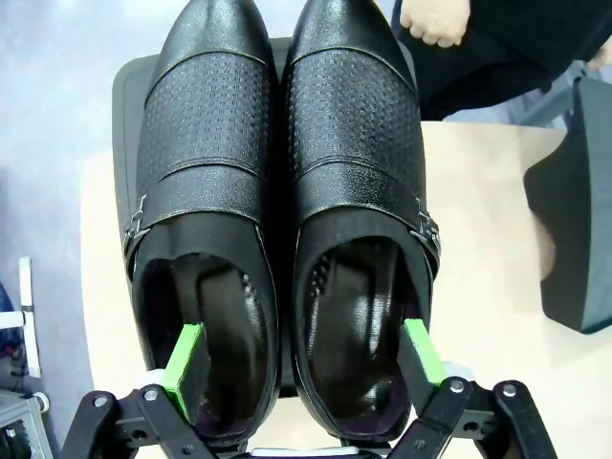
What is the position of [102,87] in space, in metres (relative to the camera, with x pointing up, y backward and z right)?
(0.646, -1.243, -0.888)

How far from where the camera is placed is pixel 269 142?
168 mm

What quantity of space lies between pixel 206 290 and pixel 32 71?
1.959 meters

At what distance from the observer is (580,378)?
0.307 metres

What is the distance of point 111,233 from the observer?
0.305 meters

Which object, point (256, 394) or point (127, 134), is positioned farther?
point (127, 134)

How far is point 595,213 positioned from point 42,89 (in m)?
1.960

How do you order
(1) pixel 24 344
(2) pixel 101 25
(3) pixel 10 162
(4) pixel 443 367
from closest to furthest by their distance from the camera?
1. (4) pixel 443 367
2. (1) pixel 24 344
3. (3) pixel 10 162
4. (2) pixel 101 25

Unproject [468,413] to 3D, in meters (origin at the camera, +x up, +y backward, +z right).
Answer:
(-0.055, -0.089, 0.050)

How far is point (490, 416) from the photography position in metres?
0.088

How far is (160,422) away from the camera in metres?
0.083

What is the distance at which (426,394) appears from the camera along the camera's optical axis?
103mm

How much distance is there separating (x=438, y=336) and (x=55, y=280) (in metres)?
1.418

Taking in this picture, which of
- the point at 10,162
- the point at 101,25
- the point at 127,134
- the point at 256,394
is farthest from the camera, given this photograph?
the point at 101,25

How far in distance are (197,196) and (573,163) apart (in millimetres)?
325

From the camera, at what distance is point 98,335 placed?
29.1cm

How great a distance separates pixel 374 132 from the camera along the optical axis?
157 mm

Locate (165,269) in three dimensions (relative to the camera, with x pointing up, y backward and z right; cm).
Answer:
(-1.4, -13.2, -5.6)

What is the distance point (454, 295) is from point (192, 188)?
10.68 inches

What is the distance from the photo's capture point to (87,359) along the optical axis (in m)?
1.124

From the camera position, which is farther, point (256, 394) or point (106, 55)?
point (106, 55)

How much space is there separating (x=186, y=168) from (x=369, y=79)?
0.333 feet

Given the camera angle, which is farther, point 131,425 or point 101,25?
point 101,25
